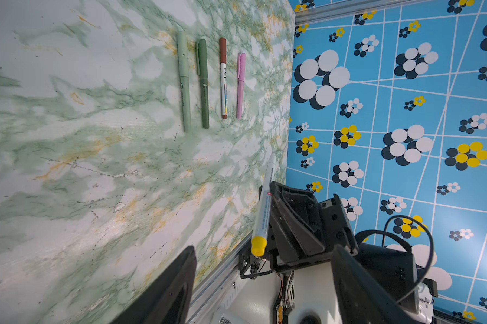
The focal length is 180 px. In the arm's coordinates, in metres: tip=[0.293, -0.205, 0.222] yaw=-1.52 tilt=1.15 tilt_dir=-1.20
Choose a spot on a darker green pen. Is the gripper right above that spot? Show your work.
Darker green pen: at (202, 44)
Going straight down, the gripper lands at: (70, 189)
Error right in the image ≈ 0.173 m
Error up in the image ≈ 0.174 m
Image right, in the arm's axes = (cos(yaw), sin(yaw)) = (cos(-1.52), sin(-1.52)) = (0.051, -0.999)
Image up, in the arm's axes = (-sin(yaw), cos(yaw)) = (0.999, 0.051)
Move = error right × image right + error up × image up = 0.173 × (0.051, -0.999) + 0.174 × (0.999, 0.051) = (0.183, -0.164) m
Goal = tip + move = (0.293, -0.205) + (0.183, -0.164) = (0.476, -0.369) m
Length of the move = √(0.183² + (-0.164)²) = 0.246 m
Lined up (within 0.02 m)? 0.246 ≥ 0.02, so no
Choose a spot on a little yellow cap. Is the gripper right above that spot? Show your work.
Little yellow cap: at (258, 241)
Going straight down, the gripper lands at: (70, 189)
Error right in the image ≈ 0.024 m
Error up in the image ≈ -0.012 m
Image right, in the arm's axes = (cos(yaw), sin(yaw)) = (cos(-1.52), sin(-1.52)) = (0.051, -0.999)
Image up, in the arm's axes = (-sin(yaw), cos(yaw)) = (0.999, 0.051)
Move = error right × image right + error up × image up = 0.024 × (0.051, -0.999) + (-0.012) × (0.999, 0.051) = (-0.011, -0.025) m
Goal = tip + move = (0.293, -0.205) + (-0.011, -0.025) = (0.282, -0.230) m
Length of the move = √((-0.011)² + (-0.025)²) = 0.027 m
Lined up (within 0.02 m)? 0.027 ≥ 0.02, so no
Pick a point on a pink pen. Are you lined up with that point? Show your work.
Pink pen: at (241, 57)
Going straight down, the gripper lands at: (70, 189)
Error right in the image ≈ 0.296 m
Error up in the image ≈ 0.186 m
Image right, in the arm's axes = (cos(yaw), sin(yaw)) = (cos(-1.52), sin(-1.52)) = (0.051, -0.999)
Image up, in the arm's axes = (-sin(yaw), cos(yaw)) = (0.999, 0.051)
Move = error right × image right + error up × image up = 0.296 × (0.051, -0.999) + 0.186 × (0.999, 0.051) = (0.201, -0.286) m
Goal = tip + move = (0.293, -0.205) + (0.201, -0.286) = (0.494, -0.491) m
Length of the move = √(0.201² + (-0.286)²) = 0.350 m
Lined up (within 0.02 m)? 0.350 ≥ 0.02, so no
